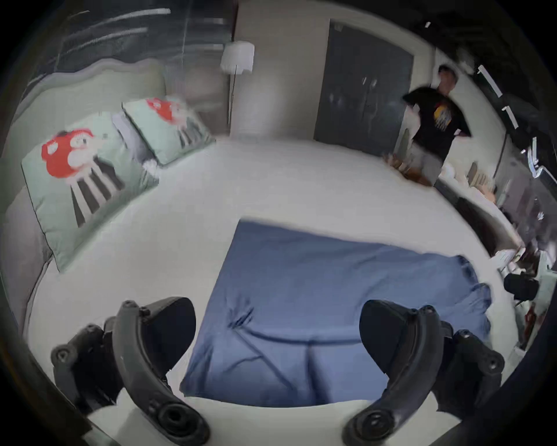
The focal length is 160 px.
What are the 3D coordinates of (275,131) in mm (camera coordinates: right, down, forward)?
(-51, -1416, 2324)

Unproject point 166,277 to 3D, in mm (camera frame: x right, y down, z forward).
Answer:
(-183, 89, 219)

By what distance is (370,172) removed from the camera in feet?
2.37

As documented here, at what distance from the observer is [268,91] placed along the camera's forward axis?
192.8 centimetres

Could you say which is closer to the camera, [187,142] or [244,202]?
[244,202]

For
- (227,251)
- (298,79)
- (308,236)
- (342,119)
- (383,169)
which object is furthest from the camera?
(342,119)

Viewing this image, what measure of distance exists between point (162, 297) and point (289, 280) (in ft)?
0.67

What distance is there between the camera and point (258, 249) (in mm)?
290

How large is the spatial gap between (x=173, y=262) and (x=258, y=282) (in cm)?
15.3

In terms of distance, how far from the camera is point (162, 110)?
52.5 centimetres

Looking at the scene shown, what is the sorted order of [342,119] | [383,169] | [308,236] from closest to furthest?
[308,236]
[383,169]
[342,119]

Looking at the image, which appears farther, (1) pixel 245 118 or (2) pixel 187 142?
(1) pixel 245 118

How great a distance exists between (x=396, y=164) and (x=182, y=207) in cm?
111.7

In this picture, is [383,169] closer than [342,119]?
Yes

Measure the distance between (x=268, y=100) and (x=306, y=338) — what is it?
8.858 ft

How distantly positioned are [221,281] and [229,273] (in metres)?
0.02

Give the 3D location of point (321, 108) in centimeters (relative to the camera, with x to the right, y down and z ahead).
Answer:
(63.0, -172.0, 204.6)

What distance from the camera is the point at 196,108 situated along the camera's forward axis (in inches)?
53.93

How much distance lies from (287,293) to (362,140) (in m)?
2.85

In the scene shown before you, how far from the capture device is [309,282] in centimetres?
24.8

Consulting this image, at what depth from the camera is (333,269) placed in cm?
26.9

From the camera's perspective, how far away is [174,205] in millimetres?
363

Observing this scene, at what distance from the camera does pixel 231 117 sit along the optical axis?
2.21 m
